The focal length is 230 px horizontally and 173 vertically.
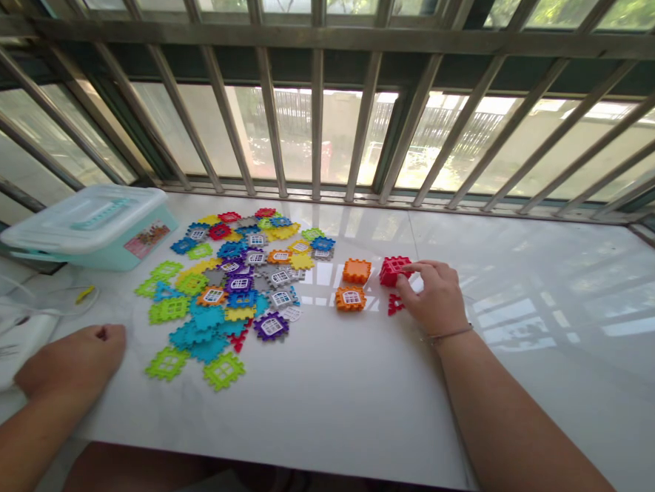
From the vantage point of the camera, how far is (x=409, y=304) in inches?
14.83

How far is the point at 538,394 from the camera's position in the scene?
3.797 ft

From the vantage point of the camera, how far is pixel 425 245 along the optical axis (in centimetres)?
83.5

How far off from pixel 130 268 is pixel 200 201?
341 millimetres

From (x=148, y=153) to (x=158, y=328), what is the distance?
25.44 inches

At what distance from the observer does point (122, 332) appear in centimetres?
38.1

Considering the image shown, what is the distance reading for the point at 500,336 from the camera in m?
1.350

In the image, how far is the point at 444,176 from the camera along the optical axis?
458.7cm

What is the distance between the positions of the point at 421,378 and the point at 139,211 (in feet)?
2.095

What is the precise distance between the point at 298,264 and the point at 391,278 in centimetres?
19.9

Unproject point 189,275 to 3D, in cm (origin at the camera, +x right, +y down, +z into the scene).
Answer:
(-28.2, 7.9, 46.1)

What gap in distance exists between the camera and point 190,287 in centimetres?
44.7

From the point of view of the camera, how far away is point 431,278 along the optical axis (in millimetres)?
367

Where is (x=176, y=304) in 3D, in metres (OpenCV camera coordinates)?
(-0.282, 0.145, 0.422)

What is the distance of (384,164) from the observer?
625 millimetres

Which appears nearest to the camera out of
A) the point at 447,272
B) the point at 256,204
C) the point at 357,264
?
the point at 447,272

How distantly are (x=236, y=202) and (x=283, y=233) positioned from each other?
255 mm

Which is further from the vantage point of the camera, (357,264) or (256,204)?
(256,204)

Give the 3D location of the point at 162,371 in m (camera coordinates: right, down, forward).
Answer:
(-0.255, 0.256, 0.345)

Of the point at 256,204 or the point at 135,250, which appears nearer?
the point at 135,250

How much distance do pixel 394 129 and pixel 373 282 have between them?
47.3 cm

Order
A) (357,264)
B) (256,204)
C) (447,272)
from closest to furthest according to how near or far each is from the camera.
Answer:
1. (447,272)
2. (357,264)
3. (256,204)
